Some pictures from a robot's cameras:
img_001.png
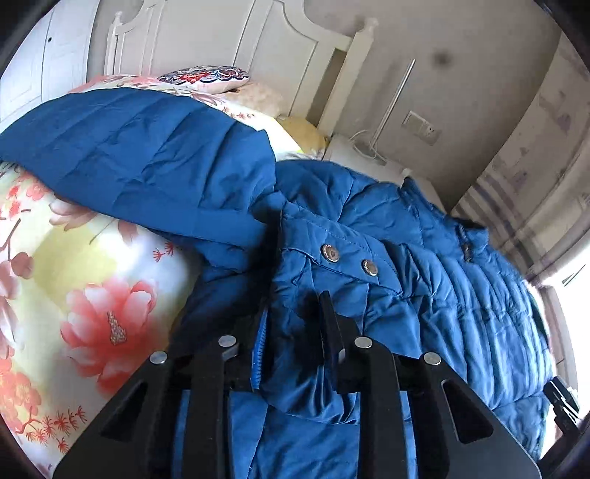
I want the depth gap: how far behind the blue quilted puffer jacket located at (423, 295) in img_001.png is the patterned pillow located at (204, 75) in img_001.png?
Around 14.3 in
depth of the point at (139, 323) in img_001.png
Around 4.1 in
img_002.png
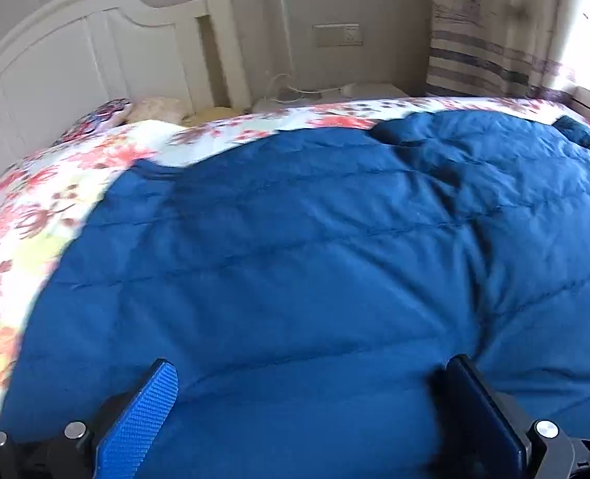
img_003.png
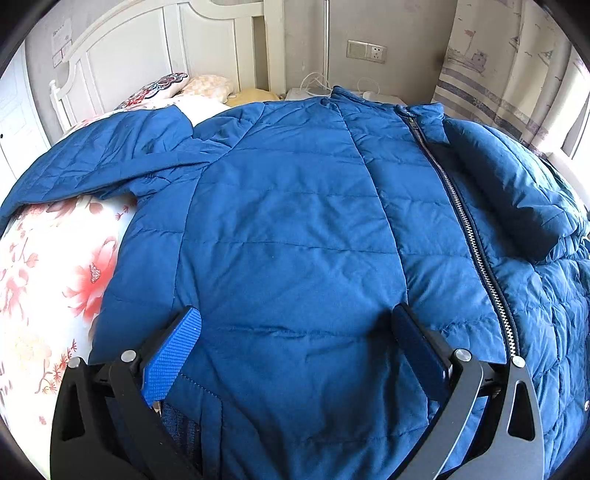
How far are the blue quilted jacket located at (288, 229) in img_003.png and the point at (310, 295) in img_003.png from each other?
Around 1.7 in
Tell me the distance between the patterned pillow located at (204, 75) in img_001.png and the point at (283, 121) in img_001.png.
Around 13.1 in
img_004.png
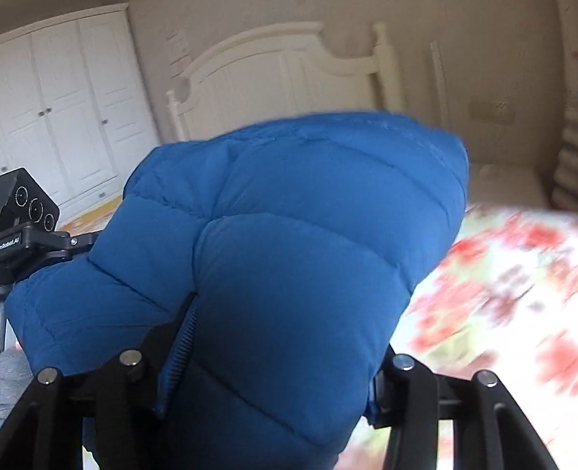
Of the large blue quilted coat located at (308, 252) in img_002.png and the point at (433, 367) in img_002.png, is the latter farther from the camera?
Nope
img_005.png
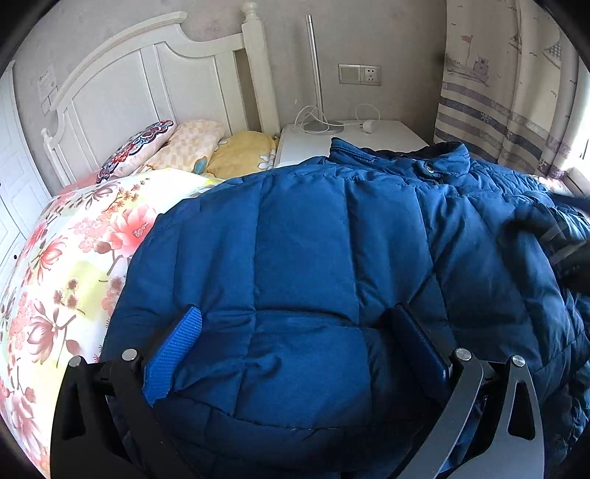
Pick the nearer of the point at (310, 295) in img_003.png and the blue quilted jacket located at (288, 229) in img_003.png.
The point at (310, 295) in img_003.png
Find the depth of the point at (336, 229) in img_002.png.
Around 5.5 in
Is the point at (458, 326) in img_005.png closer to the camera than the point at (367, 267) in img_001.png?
Yep
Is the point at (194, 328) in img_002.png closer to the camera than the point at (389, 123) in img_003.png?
Yep
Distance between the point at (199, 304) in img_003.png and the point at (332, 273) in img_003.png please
Around 2.8 in
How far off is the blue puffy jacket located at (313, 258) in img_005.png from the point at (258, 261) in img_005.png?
Around 1.1 in
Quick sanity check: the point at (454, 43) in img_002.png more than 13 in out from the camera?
Yep
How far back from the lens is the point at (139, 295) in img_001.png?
Around 4.5 in
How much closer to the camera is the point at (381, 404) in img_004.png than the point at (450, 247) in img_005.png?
1.6 in
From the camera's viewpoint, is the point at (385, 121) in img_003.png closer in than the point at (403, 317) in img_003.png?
Nope
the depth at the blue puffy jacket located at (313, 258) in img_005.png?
Around 4.4 in
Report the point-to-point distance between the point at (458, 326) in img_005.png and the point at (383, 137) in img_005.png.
Around 28.1 in
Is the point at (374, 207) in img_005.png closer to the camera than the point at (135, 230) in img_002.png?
Yep
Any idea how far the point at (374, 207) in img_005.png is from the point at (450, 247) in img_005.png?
Around 2.1 in
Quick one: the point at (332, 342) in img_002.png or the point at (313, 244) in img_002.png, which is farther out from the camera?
The point at (313, 244) in img_002.png
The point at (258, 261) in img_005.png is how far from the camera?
Around 4.5 in
